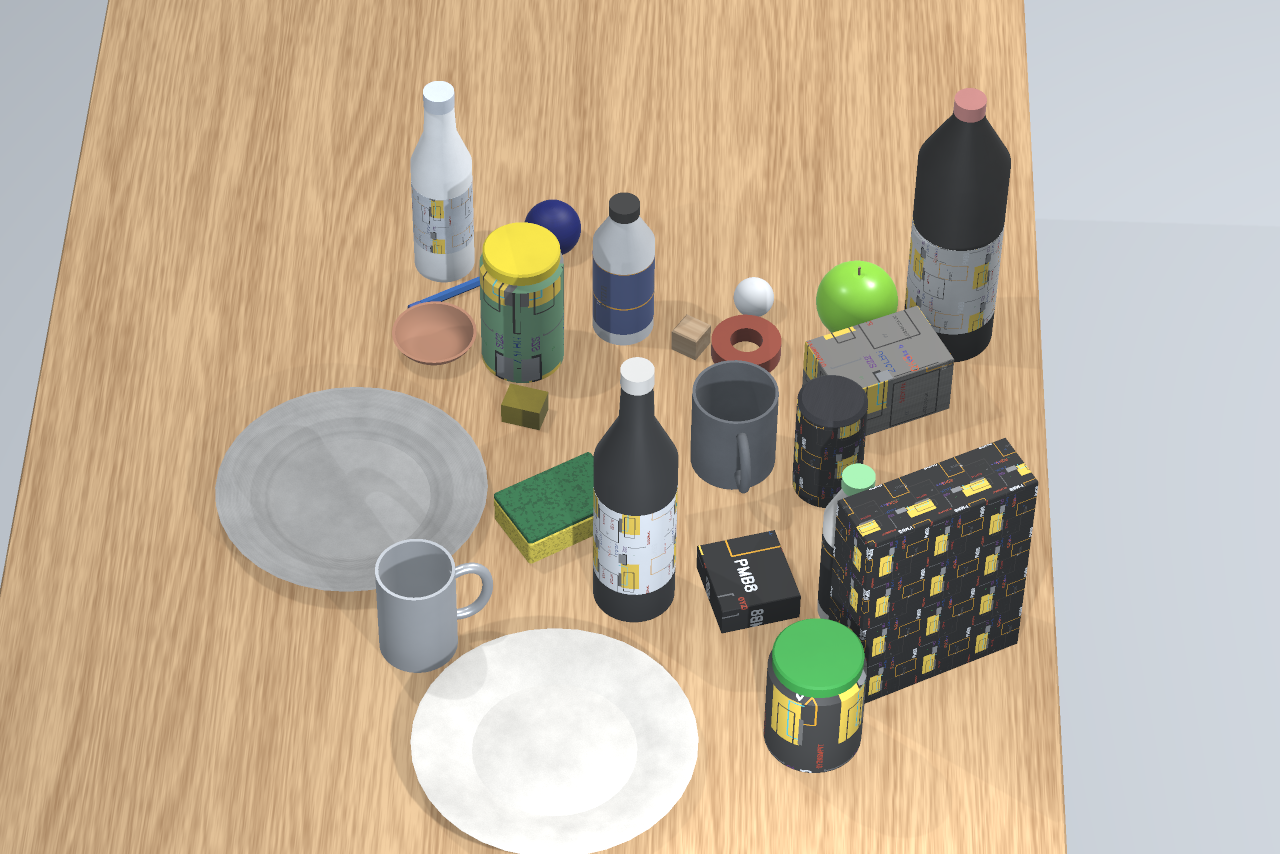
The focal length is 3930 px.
**Question:** How far apart are the mug near x=734, y=425 and the cube near x=691, y=337 in real space, point to point?
**Answer:** 0.6ft

**Question:** How far apart are the spot at pixel x=419, y=599 and the bottle near x=442, y=191 in real space, point to point?
**Answer:** 1.6ft

**Question:** How far apart are the spot at pixel x=204, y=169 and the spot at pixel x=1159, y=617 in real space, point to point?
**Answer:** 4.0ft

**Question:** How far apart are the spot at pixel x=1038, y=184 and the spot at pixel x=784, y=702 in real space, point to point?
**Answer:** 5.2ft

**Question:** How far apart are the spot at pixel x=805, y=711 and the spot at pixel x=1058, y=537 in real space, point to point?
**Answer:** 3.7ft

**Question:** i need the depth for the cube near x=691, y=337
**Answer:** 12.6ft

